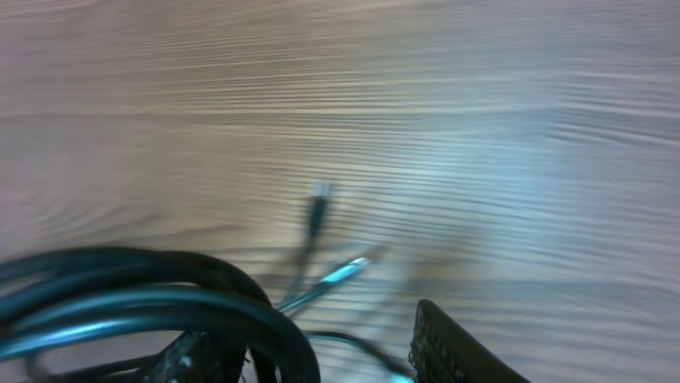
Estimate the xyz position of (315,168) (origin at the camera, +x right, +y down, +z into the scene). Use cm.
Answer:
(-1.7, -1.6, 26.3)

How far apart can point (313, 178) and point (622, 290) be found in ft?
0.666

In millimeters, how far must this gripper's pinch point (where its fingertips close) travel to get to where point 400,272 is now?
147

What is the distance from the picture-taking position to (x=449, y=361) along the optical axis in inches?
2.67

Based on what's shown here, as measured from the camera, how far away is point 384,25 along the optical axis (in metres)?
0.257

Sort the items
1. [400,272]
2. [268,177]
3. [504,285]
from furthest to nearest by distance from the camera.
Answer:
[268,177]
[400,272]
[504,285]

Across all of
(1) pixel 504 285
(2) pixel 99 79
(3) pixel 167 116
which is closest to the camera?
(1) pixel 504 285

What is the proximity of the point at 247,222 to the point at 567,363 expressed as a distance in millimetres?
233

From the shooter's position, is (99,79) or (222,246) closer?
(222,246)

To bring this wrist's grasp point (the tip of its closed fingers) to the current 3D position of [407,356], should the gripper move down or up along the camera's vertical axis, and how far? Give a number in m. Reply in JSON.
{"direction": "down", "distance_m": 0.076}

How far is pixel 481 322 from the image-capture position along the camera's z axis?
8.45 inches

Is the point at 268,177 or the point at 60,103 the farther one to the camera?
the point at 60,103

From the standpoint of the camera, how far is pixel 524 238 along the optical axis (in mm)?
212

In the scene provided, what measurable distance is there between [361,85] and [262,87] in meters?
0.085

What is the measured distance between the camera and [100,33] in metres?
0.360

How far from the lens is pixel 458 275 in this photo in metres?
0.222

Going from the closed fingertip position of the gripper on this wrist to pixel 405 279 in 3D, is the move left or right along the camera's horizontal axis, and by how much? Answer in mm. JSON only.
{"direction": "right", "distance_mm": 46}

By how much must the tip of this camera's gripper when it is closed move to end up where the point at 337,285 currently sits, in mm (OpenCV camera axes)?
(1, 34, 152)

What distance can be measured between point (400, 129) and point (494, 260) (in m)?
0.107

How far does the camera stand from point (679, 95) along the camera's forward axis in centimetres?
19.5

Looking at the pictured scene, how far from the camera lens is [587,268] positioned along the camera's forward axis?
0.656ft

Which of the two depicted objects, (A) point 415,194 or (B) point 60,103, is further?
(B) point 60,103

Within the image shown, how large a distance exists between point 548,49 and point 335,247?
0.633 ft

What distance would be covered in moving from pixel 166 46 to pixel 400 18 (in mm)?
223

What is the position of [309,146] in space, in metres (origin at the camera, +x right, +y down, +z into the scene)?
(-0.021, -0.034, 0.266)

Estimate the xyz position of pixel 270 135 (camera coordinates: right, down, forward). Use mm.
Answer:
(-54, -44, 279)

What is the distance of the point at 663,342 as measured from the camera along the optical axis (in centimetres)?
18.6
